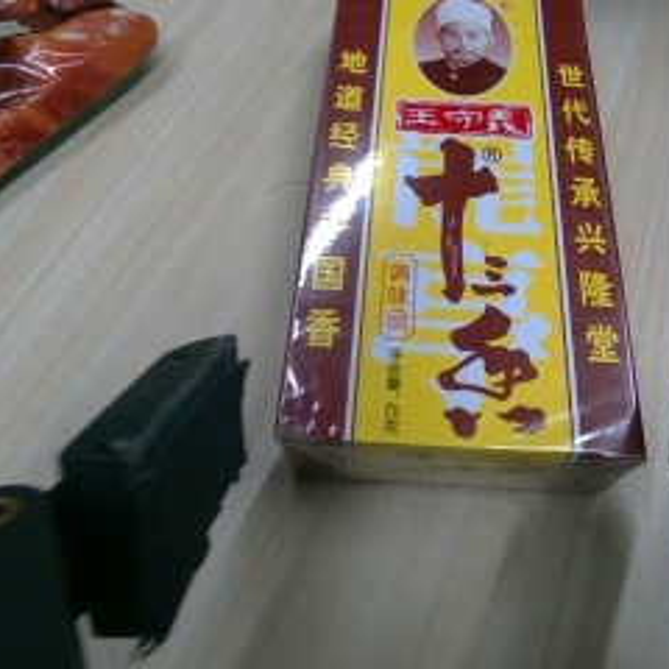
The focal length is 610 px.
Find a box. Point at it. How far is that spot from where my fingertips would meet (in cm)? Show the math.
Where the fingertips would meet: at (458, 375), depth: about 11.4 cm
Box: at (461, 383), depth: about 9.9 cm
Ahead = object depth - fingertip depth = 9.9 - 11.4 = -1.5 cm
Right of the fingertips: about -0.1 cm
Down from the fingertips: about 0.0 cm
Total distance = sqrt(ahead^2 + right^2 + down^2) = sqrt((-1.5)^2 + (-0.1)^2 + 0.0^2) = 1.5 cm
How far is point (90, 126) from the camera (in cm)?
15.0
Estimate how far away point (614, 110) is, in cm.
16.1
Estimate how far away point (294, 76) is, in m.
0.162
